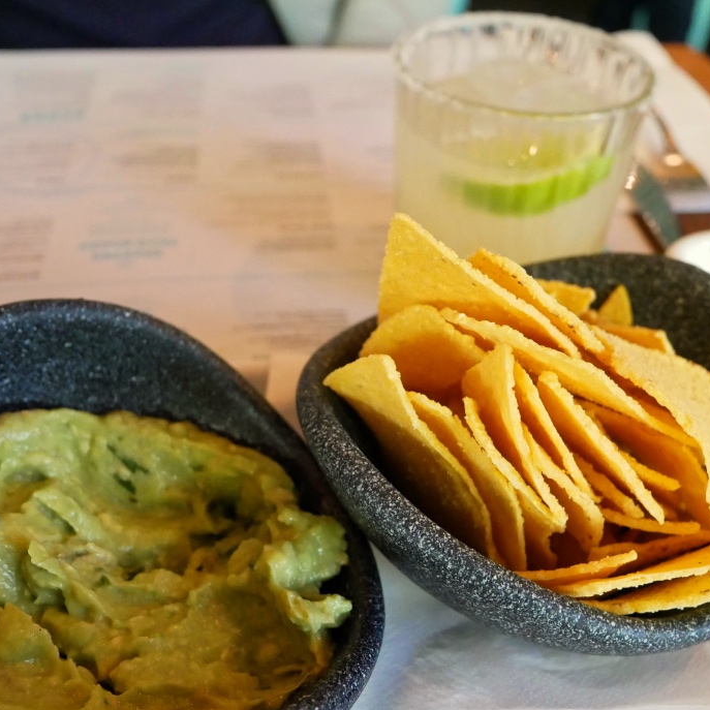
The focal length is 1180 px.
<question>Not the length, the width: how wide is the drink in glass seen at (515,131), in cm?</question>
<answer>8.3 centimetres</answer>
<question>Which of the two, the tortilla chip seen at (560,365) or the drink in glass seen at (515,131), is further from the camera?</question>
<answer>the drink in glass</answer>
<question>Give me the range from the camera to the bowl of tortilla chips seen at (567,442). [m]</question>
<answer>0.300 metres</answer>
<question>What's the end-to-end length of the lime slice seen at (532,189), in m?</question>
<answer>0.048 metres</answer>
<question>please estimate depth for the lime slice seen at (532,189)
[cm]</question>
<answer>38.1 centimetres</answer>
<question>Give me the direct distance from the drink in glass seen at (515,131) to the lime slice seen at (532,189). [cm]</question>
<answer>1.9 centimetres</answer>
